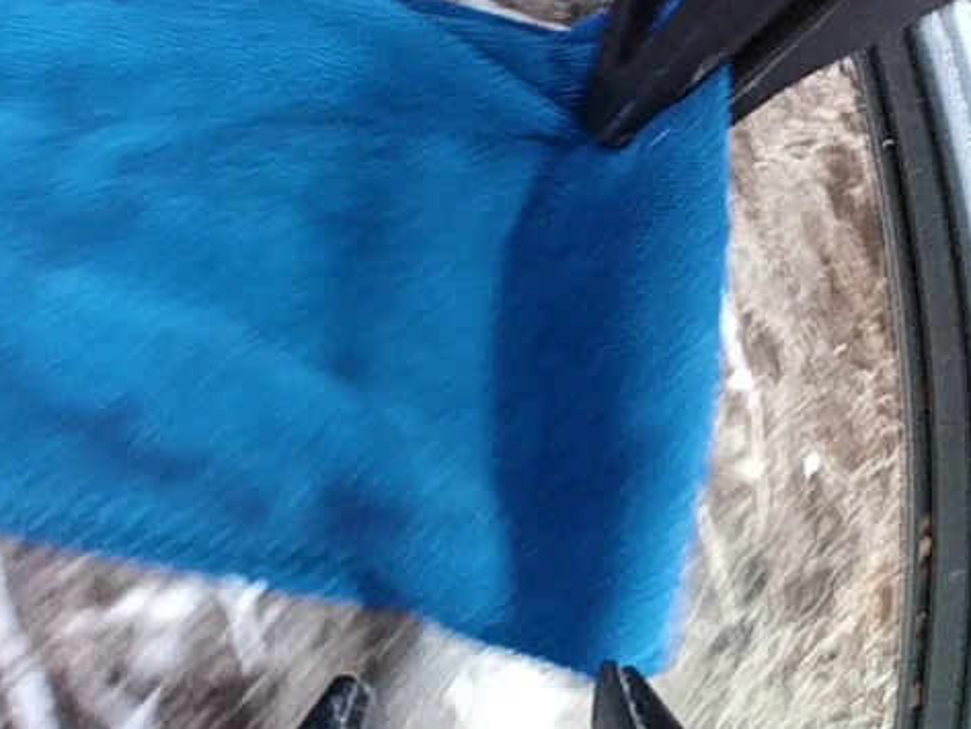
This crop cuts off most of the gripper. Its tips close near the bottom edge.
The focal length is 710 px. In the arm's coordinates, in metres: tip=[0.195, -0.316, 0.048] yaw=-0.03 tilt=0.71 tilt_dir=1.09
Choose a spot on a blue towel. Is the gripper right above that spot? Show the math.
Blue towel: pixel (245, 263)
Going straight down, the gripper lands at: (421, 648)
Error right in the image ≈ -0.035 m
Error up in the image ≈ 0.071 m
Image right, in the arm's axes = (cos(yaw), sin(yaw)) = (cos(-0.03), sin(-0.03)) = (1.000, -0.030)
Image up, in the arm's axes = (-sin(yaw), cos(yaw)) = (0.030, 1.000)
Move = error right × image right + error up × image up = -0.035 × (1.000, -0.030) + 0.071 × (0.030, 1.000) = (-0.033, 0.072) m
New position = tip + move = (0.195, -0.316) + (-0.033, 0.072) = (0.162, -0.244) m
Distance to move = √((-0.033)² + 0.072²) = 0.079 m
Lined up (within 0.02 m)? 0.079 ≥ 0.02, so no
